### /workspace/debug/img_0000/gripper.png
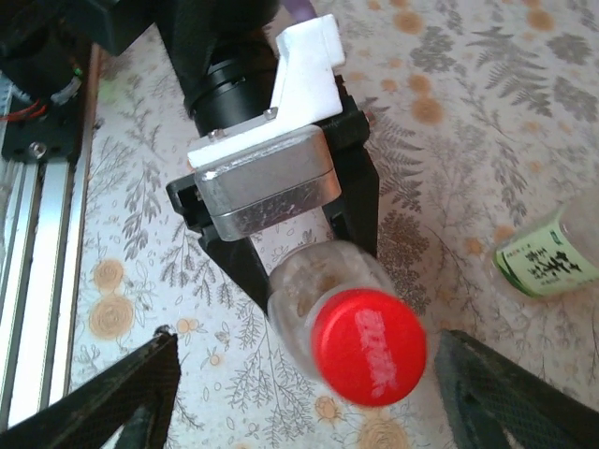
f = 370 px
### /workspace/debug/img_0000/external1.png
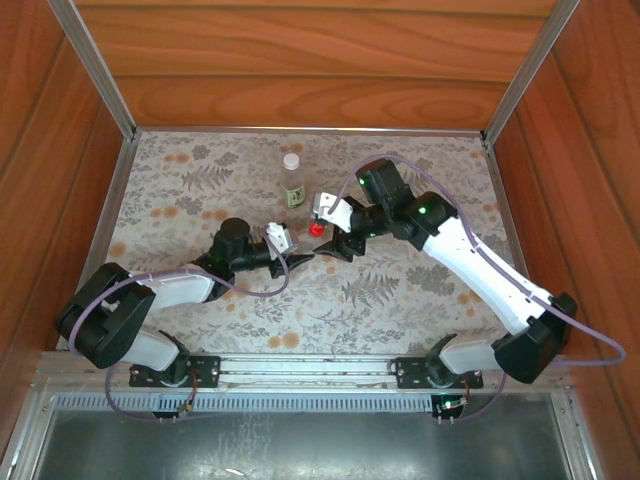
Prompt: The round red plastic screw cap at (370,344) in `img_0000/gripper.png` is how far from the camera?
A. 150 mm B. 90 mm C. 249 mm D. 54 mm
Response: B

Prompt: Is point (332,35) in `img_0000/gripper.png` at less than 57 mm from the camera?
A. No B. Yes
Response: A

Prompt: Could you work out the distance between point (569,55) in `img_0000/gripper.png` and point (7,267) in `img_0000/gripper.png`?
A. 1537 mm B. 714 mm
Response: B

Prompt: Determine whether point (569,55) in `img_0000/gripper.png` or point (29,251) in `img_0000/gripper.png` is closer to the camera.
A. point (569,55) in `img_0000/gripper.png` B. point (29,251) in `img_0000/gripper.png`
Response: B

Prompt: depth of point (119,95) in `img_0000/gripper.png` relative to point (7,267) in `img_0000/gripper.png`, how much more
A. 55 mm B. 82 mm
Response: B

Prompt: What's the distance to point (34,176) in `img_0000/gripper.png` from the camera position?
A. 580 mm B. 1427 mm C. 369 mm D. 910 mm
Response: C

